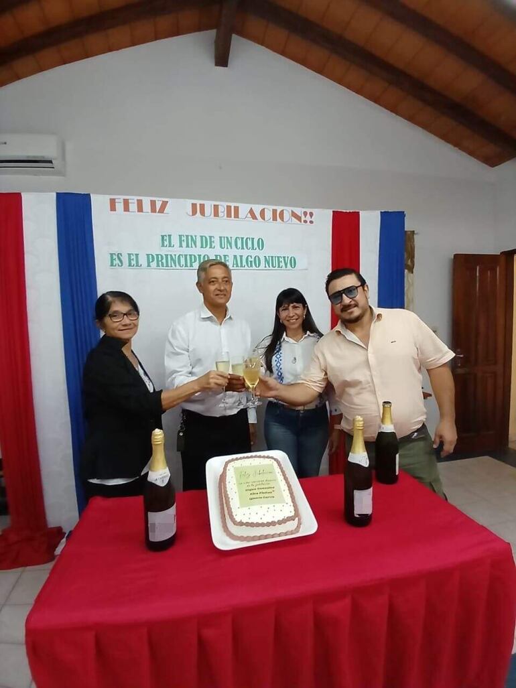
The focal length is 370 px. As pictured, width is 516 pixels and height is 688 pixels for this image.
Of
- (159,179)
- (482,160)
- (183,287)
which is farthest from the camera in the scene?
(482,160)

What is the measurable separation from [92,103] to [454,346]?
4.19 metres

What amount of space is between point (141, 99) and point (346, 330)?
9.37 feet

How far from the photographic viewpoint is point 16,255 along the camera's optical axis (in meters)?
2.38

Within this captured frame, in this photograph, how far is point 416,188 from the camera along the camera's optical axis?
385cm

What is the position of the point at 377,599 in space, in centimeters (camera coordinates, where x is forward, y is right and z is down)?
(87, 28, 61)

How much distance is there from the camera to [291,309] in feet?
7.43

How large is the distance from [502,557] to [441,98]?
3.80 m

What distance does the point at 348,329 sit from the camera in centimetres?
180

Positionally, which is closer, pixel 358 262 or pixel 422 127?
pixel 358 262

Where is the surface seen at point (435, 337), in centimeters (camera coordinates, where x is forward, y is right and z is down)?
(179, 86, -3)

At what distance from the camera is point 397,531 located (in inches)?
41.1

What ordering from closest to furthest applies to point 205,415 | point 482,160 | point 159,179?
point 205,415 < point 159,179 < point 482,160

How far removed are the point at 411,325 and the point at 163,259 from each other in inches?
66.4

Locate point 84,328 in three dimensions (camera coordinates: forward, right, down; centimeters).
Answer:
(249, -117, -10)

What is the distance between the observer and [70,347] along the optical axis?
97.3 inches

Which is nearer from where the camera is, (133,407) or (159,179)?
(133,407)

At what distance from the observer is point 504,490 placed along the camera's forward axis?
10.7 ft

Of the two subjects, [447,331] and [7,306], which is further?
[447,331]

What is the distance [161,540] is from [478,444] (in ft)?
13.9

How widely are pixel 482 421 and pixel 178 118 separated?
4.43 m

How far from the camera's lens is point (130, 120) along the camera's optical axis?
3160 mm

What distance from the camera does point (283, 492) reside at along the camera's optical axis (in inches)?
42.2
